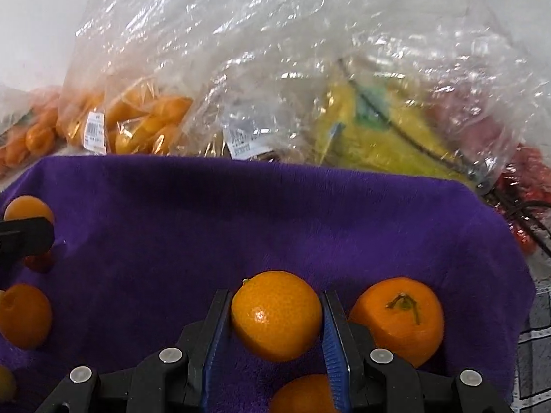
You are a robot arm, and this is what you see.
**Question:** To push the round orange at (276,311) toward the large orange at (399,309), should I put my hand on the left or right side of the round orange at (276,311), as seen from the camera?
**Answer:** Left.

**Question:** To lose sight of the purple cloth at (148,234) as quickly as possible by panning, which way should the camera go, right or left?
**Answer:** Right.

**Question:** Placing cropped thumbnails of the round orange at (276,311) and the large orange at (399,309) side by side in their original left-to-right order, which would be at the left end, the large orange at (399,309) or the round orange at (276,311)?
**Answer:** The round orange.

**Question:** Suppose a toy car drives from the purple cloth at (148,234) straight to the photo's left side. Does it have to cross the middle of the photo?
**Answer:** No.

